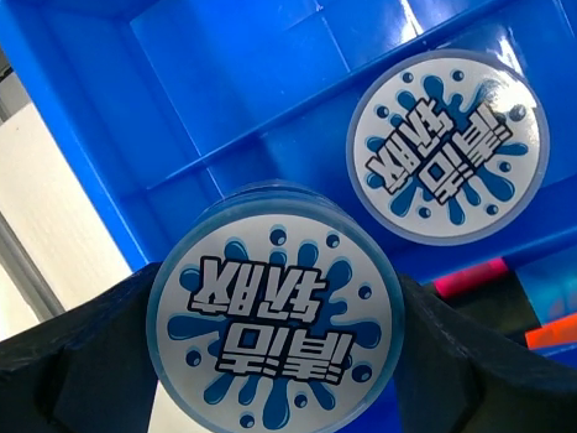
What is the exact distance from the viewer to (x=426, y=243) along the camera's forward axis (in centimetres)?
16.6

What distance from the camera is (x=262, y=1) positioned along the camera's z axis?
0.229 metres

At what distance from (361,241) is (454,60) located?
72mm

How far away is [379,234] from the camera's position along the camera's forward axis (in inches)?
9.14

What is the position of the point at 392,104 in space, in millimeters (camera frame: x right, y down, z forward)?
(33, -36, 156)

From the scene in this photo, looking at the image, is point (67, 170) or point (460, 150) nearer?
point (460, 150)

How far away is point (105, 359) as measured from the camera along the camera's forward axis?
95mm

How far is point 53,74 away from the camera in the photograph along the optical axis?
18.3cm

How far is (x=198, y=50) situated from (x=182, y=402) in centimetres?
18.0

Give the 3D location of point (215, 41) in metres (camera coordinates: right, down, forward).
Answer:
(-0.036, -0.085, 0.239)

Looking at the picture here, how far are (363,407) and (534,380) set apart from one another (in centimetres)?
6.0

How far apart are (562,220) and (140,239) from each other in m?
0.159

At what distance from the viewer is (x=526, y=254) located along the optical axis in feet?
0.725

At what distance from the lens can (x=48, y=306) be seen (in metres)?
0.318

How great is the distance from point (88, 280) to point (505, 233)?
0.797ft

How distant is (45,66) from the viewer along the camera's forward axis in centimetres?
18.1

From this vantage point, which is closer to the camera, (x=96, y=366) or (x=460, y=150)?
(x=96, y=366)

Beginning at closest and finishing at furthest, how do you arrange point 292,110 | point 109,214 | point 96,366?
1. point 96,366
2. point 109,214
3. point 292,110

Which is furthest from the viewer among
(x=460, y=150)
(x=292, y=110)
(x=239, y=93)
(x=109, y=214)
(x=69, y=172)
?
(x=69, y=172)

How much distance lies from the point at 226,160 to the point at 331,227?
0.152 m

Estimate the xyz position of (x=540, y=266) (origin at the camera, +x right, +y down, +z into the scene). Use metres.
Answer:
(0.113, 0.022, 0.213)

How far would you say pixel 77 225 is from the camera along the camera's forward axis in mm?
295
